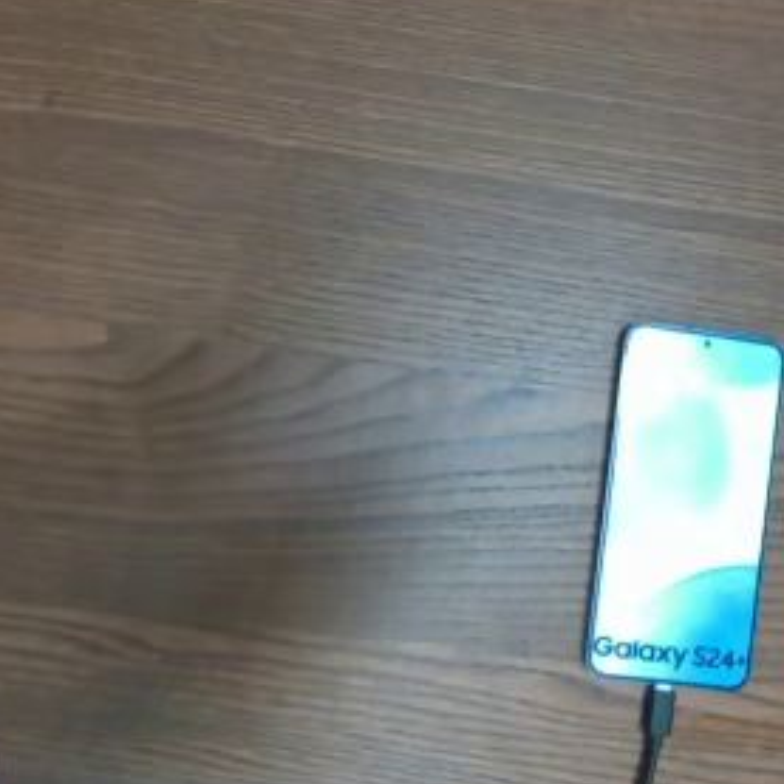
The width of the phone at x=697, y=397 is 3 in.
